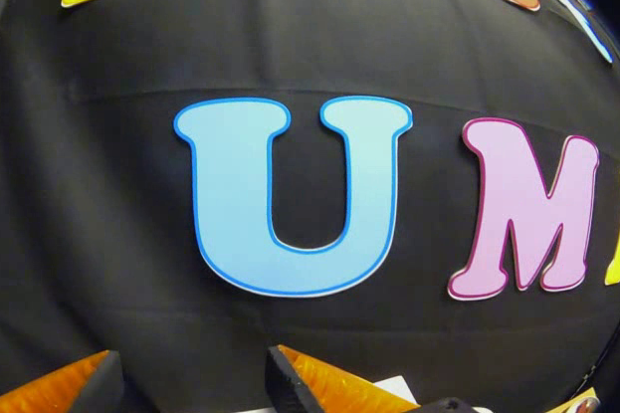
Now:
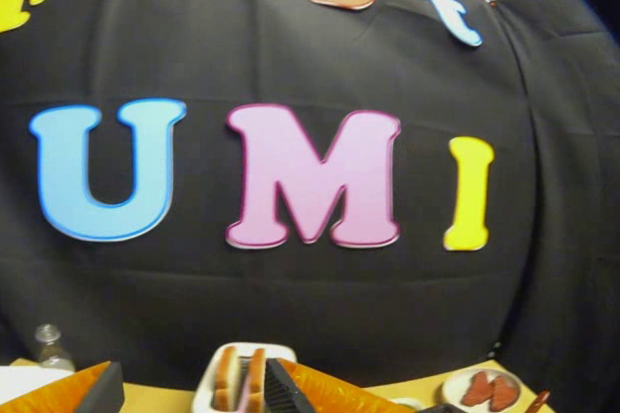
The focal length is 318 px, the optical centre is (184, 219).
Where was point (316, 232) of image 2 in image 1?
[531, 277]
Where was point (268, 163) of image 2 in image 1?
[503, 196]
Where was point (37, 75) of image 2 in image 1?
[174, 51]
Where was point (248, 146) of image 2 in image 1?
[485, 173]
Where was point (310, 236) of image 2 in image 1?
[524, 282]
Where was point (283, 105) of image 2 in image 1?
[515, 122]
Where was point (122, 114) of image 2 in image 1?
[327, 116]
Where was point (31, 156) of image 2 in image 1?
[179, 172]
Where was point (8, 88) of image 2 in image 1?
[128, 69]
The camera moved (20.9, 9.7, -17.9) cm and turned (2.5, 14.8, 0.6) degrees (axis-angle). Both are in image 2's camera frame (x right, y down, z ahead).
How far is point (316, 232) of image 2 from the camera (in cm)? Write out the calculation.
Match in image 1: (531, 277)
Lens distortion: too large to triangulate
Estimated depth ≈ 57.4 cm
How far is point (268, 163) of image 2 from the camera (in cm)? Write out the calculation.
Match in image 1: (503, 196)
Lens distortion: too large to triangulate
Estimated depth ≈ 58.0 cm
